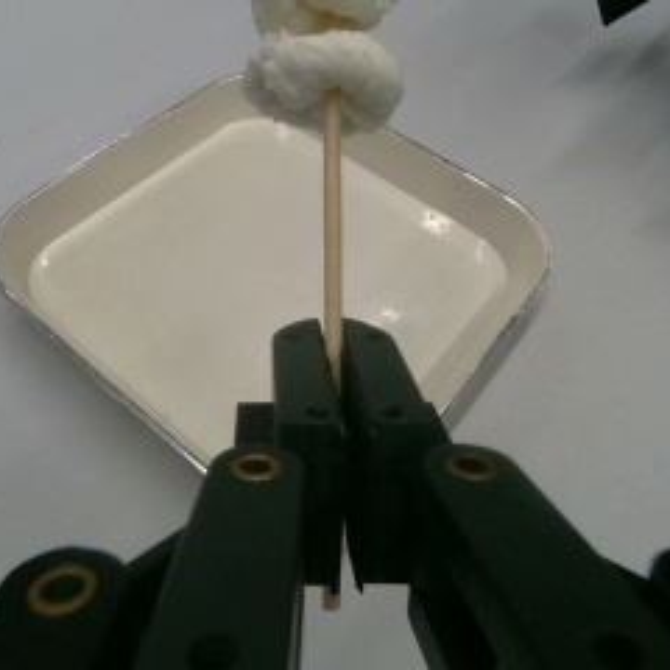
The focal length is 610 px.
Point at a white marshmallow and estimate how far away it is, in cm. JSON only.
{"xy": [300, 65], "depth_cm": 10.3}
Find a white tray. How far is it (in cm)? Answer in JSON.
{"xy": [157, 252], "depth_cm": 21.7}
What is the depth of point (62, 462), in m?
0.175
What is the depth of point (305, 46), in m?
0.102
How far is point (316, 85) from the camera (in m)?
0.105
